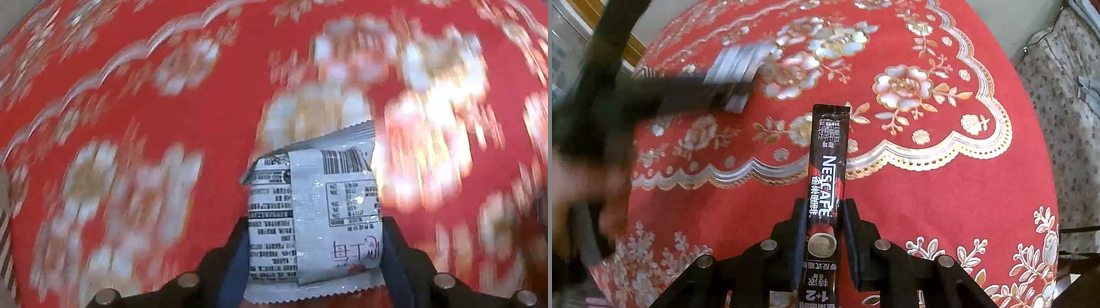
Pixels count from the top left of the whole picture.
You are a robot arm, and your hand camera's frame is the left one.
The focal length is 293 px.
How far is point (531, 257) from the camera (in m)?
0.122
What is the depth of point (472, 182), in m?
0.141
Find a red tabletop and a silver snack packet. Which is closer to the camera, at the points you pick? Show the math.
Red tabletop: at (129, 59), depth ≈ 19.2 cm
Silver snack packet: at (314, 207), depth ≈ 10.8 cm
Depths: 10.8 < 19.2
Closer to the camera: silver snack packet
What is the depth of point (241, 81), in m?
0.174
